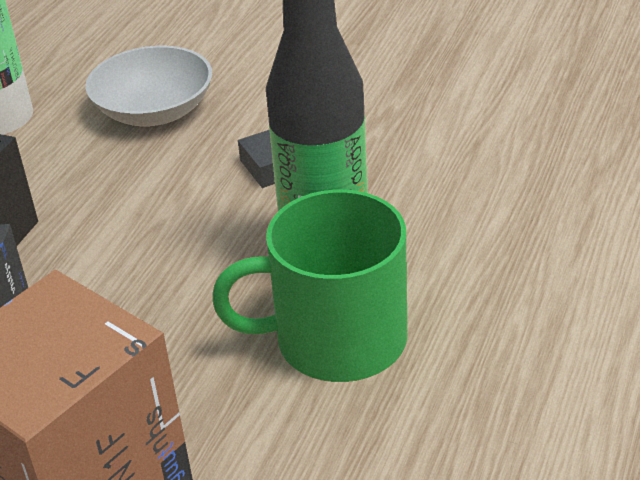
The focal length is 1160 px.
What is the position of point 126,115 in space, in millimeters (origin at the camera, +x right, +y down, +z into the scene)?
(-150, -97, 900)

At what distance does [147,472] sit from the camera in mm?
506

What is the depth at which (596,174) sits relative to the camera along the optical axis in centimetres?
85.2

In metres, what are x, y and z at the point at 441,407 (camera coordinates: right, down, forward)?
(0.072, 0.099, 0.686)

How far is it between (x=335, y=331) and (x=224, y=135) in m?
0.29

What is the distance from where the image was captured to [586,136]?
2.917 feet

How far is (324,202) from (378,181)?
14.9 centimetres

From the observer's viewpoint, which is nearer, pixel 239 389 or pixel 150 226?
pixel 239 389

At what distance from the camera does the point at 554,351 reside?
2.349ft

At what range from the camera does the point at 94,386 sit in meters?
0.46

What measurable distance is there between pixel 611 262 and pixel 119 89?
43.0 centimetres

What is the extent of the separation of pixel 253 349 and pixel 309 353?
50mm

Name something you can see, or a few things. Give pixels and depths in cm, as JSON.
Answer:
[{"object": "mug", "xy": [330, 308], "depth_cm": 66.8}]

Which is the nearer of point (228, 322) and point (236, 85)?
point (228, 322)

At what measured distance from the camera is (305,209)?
0.72 meters

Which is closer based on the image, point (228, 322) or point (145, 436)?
point (145, 436)

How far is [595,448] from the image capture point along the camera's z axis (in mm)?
656

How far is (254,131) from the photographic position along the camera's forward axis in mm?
920
